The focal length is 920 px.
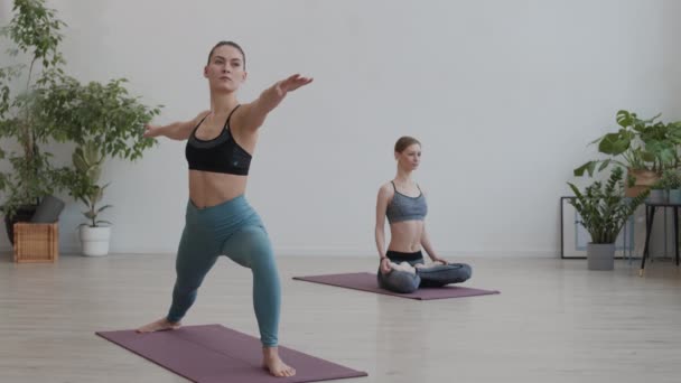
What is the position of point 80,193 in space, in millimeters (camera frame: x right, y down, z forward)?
(-2127, 14, 7488)

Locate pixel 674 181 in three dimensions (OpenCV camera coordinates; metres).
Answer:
(2.46, -0.07, 6.75)

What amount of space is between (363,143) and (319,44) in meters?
0.94

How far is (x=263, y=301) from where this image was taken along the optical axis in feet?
10.3

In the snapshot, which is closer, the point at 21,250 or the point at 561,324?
the point at 561,324

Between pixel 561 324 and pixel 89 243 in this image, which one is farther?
pixel 89 243

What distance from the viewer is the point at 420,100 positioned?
7.95m

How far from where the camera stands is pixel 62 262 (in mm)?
7094

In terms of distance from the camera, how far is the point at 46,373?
3.10 metres

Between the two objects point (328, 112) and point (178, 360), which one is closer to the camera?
point (178, 360)

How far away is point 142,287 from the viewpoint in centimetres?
559

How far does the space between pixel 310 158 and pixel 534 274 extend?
7.79 feet

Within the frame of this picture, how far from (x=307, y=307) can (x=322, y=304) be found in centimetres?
15

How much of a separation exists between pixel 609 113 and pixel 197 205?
5.33 m

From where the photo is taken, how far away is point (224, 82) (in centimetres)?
339

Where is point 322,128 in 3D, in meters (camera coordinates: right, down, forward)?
(-0.16, -0.55, 7.96)

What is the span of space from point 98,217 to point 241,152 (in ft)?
16.6

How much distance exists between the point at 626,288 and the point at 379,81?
10.3ft

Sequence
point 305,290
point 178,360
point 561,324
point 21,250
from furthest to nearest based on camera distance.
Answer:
point 21,250, point 305,290, point 561,324, point 178,360

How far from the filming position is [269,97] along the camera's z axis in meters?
3.00

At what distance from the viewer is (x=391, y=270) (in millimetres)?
5254

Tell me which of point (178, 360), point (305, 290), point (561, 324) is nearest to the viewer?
point (178, 360)

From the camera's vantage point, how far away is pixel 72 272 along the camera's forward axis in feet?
20.9
